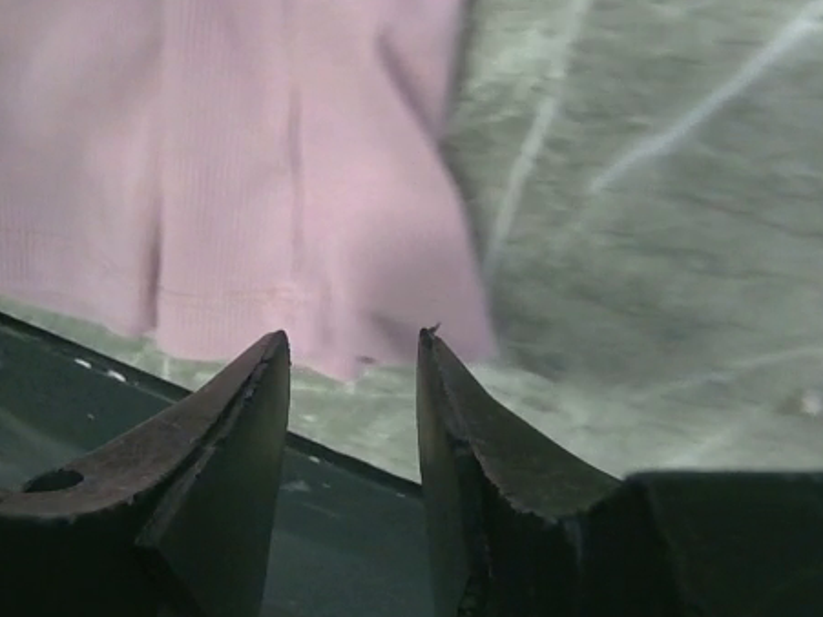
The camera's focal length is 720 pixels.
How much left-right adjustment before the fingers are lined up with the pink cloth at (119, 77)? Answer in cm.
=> 6.0 to the left
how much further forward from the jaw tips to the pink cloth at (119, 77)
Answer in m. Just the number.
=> 0.070
